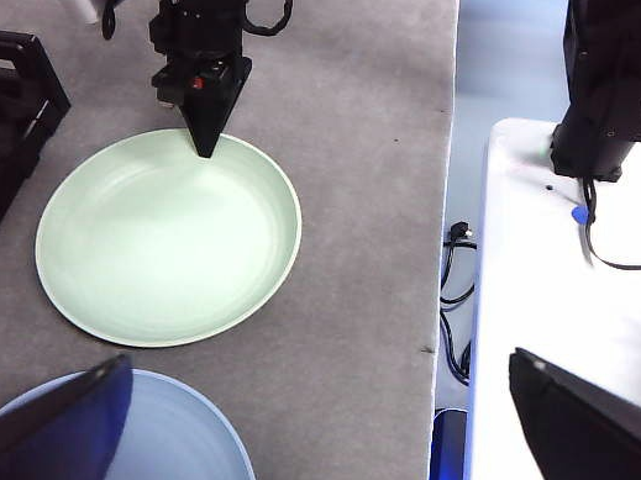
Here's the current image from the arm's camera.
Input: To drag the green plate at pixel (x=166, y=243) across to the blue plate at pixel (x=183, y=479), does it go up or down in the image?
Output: down
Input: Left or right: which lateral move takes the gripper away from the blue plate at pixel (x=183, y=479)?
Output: right
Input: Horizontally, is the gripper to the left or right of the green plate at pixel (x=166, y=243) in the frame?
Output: right
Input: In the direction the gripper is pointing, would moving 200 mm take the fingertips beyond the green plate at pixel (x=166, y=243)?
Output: nope
